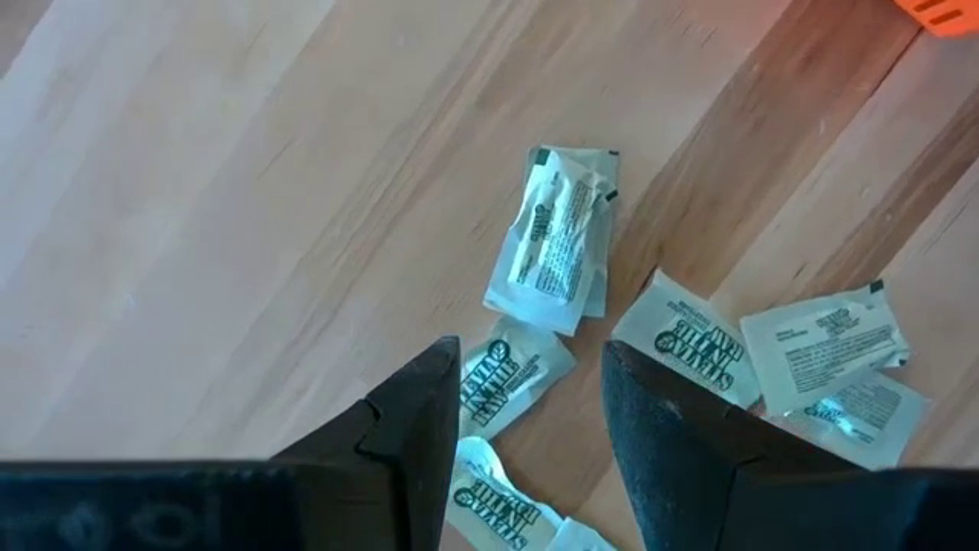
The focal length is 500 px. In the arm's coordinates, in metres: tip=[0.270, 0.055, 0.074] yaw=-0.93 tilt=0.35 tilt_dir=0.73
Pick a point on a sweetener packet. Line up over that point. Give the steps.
Sweetener packet: at (548, 273)
Where the gripper would land: (528, 332)
Gap right in the picture ~ 0.006 m
Gap up in the picture ~ 0.022 m
Picture right, in the arm's axes = (cos(yaw), sin(yaw)) = (cos(-0.93), sin(-0.93)) = (0.598, -0.802)
Picture up, in the arm's axes = (-sin(yaw), cos(yaw)) = (0.802, 0.598)
Move = gap right * picture right + gap up * picture up = 0.006 * (0.598, -0.802) + 0.022 * (0.802, 0.598) = (0.021, 0.008) m
New position = tip + move = (0.270, 0.055) + (0.021, 0.008) = (0.291, 0.063) m
Distance to move = sqrt(0.021**2 + 0.008**2) = 0.022 m
Lined up to begin with (within 0.02 m)? 0.022 >= 0.02, so no
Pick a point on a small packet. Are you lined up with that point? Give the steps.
Small packet: at (522, 360)
Where the gripper would land: (528, 332)
Gap right in the picture ~ -0.003 m
Gap up in the picture ~ -0.010 m
Picture right, in the arm's axes = (cos(yaw), sin(yaw)) = (cos(-0.93), sin(-0.93)) = (0.598, -0.802)
Picture up, in the arm's axes = (-sin(yaw), cos(yaw)) = (0.802, 0.598)
Move = gap right * picture right + gap up * picture up = -0.003 * (0.598, -0.802) + (-0.010) * (0.802, 0.598) = (-0.010, -0.004) m
New position = tip + move = (0.270, 0.055) + (-0.010, -0.004) = (0.260, 0.051) m
Distance to move = sqrt((-0.010)**2 + (-0.004)**2) = 0.011 m
Lined up (within 0.02 m)? 0.011 < 0.02, so yes
